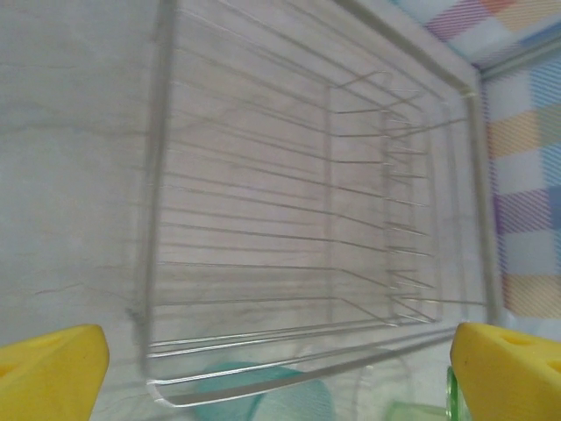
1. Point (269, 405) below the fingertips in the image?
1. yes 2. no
1. yes
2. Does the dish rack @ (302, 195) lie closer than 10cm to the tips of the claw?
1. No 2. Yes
1. No
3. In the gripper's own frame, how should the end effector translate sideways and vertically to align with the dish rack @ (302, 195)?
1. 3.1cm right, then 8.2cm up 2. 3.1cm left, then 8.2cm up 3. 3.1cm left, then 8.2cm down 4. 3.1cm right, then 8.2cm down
4. 3.1cm right, then 8.2cm down
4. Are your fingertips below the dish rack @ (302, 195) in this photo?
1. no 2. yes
2. yes
